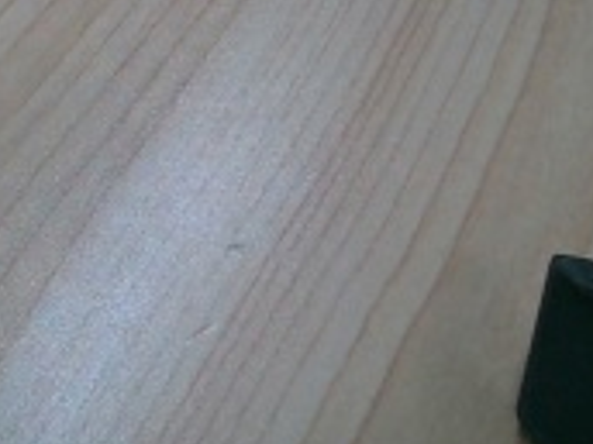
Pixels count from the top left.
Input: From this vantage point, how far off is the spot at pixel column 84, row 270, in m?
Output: It's roughly 0.108 m from the lens.
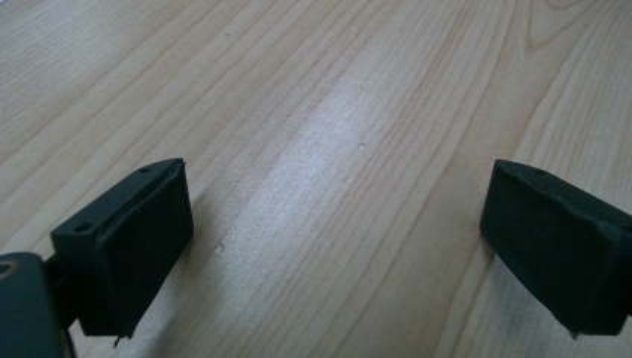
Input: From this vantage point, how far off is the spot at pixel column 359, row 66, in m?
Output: It's roughly 0.125 m from the lens.
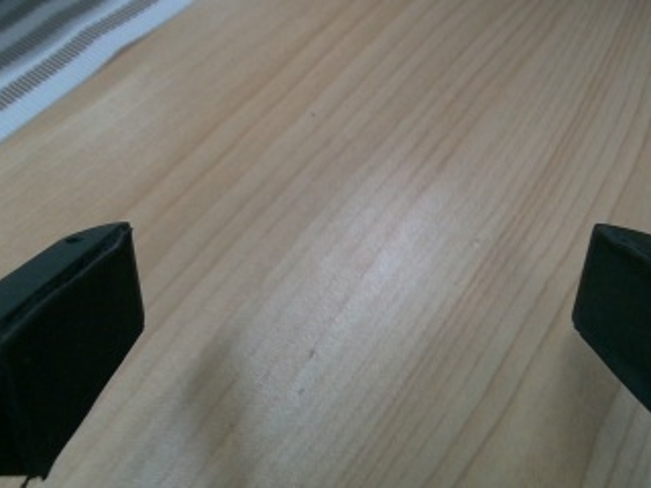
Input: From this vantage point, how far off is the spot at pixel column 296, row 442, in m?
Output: It's roughly 0.106 m from the lens.
